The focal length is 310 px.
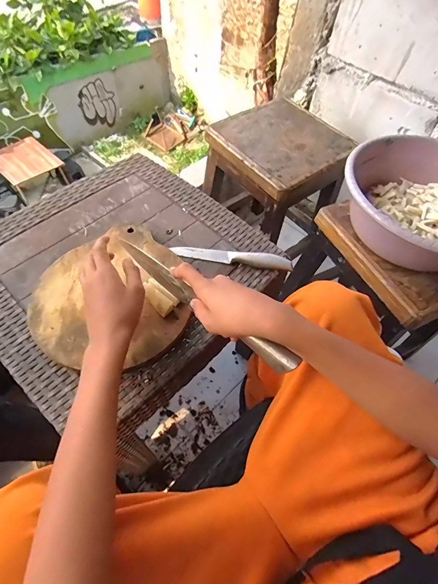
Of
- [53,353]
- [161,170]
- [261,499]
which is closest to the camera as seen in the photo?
[261,499]

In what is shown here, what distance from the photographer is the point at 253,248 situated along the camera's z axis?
1.845 feet

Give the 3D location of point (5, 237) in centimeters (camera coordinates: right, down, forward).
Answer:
(-38.4, -9.8, 55.1)

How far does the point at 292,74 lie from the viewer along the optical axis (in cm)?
100.7

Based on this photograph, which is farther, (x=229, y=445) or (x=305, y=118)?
(x=305, y=118)

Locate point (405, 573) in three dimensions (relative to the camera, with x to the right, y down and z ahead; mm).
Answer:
(177, 268, 291)

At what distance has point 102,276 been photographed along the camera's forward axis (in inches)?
15.06

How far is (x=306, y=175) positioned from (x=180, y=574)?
0.707m

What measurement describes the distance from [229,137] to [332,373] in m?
0.626

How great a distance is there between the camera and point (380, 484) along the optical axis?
371 mm

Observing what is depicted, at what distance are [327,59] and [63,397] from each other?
1.102m

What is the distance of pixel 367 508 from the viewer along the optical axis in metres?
0.364

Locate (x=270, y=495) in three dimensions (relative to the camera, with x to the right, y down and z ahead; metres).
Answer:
(0.062, 0.246, 0.370)

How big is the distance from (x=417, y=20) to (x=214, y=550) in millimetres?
1092

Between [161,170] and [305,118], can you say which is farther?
[305,118]

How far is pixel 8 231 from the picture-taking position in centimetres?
56.1

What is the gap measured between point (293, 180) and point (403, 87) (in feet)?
1.525

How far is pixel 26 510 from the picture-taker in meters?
0.286

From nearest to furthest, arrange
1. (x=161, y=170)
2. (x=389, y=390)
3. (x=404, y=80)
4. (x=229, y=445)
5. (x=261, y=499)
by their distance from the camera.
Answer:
(x=389, y=390)
(x=261, y=499)
(x=229, y=445)
(x=161, y=170)
(x=404, y=80)

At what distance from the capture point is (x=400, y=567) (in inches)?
11.70

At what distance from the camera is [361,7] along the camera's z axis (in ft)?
2.573

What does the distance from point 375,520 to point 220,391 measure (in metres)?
0.540
